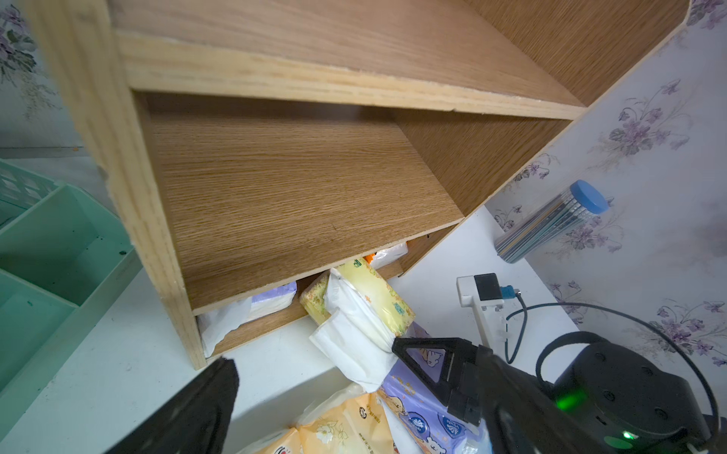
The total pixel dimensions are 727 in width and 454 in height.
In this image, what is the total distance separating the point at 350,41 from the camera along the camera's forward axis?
0.094m

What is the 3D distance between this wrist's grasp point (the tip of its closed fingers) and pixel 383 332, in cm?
22.5

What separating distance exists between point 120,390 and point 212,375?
27.6 centimetres

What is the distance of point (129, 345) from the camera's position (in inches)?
10.64

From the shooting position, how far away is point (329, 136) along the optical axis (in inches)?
12.41

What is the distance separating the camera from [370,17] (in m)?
0.120

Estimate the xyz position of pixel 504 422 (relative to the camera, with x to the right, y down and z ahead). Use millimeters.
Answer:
(47, 60, 82)

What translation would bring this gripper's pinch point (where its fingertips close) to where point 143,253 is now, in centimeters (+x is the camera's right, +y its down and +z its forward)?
(-8.2, -4.0, 0.1)

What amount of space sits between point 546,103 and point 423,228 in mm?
152

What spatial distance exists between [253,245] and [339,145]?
0.544ft

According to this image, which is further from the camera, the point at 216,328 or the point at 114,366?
the point at 114,366

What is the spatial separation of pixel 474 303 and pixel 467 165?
15.8 centimetres

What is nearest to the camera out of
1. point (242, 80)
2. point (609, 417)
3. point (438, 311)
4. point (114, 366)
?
point (242, 80)

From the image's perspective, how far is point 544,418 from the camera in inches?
2.54

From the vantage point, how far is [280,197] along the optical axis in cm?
23.5

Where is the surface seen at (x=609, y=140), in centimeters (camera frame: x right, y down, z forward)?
(54.2, -17.0, 55.0)

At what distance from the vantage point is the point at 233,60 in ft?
0.209

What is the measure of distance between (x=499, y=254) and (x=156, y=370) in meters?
0.651

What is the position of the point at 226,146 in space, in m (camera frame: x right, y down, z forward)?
(-0.127, -0.070, 0.245)

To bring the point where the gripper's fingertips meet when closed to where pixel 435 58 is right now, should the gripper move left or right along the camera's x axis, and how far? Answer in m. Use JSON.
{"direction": "right", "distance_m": 0.037}

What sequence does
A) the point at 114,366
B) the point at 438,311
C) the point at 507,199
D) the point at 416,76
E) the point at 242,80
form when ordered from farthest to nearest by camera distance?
the point at 507,199
the point at 438,311
the point at 114,366
the point at 416,76
the point at 242,80

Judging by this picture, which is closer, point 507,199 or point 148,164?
point 148,164

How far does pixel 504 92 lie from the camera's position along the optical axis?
14.0cm

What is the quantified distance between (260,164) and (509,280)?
1.878 ft

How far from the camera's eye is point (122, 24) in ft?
0.166

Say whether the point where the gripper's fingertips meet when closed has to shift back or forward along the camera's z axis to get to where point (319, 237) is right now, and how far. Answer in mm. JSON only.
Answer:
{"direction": "forward", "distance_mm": 131}

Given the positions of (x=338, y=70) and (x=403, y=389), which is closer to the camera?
(x=338, y=70)
